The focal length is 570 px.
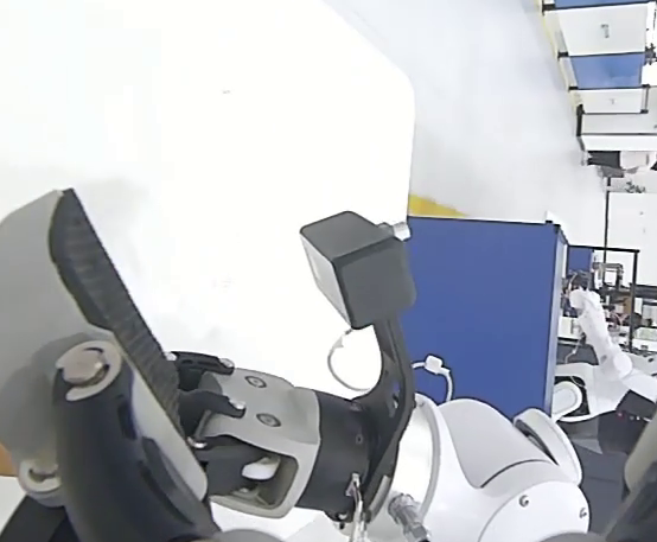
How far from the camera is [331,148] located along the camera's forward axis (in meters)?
0.658

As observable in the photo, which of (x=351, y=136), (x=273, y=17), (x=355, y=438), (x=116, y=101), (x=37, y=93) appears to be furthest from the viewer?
(x=351, y=136)

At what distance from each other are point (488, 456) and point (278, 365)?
1.080 ft

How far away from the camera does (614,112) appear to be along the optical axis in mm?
5992

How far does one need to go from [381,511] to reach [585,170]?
7.132 metres

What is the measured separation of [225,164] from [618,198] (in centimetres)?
718.0

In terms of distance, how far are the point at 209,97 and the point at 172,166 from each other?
0.233 feet

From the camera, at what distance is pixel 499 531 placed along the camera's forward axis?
29.3 centimetres

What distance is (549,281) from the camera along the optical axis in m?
1.541

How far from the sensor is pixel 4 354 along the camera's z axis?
0.083 metres

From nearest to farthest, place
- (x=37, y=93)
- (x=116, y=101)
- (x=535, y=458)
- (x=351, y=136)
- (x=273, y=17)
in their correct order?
(x=535, y=458) < (x=37, y=93) < (x=116, y=101) < (x=273, y=17) < (x=351, y=136)

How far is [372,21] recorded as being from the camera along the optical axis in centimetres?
218.8

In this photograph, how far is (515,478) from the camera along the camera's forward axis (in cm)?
30.2

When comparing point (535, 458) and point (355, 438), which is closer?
point (355, 438)

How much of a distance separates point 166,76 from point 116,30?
0.052m

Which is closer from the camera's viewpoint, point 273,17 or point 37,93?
point 37,93

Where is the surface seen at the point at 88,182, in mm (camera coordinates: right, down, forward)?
(-160, -60, 397)

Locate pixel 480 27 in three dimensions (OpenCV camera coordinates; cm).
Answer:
(96.2, -154.8, 340.9)

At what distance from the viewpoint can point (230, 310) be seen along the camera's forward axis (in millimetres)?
538

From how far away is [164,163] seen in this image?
45.0cm

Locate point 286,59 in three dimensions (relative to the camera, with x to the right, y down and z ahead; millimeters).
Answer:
(-44, -213, 569)

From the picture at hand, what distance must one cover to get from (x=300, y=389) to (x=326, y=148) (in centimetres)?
39.9
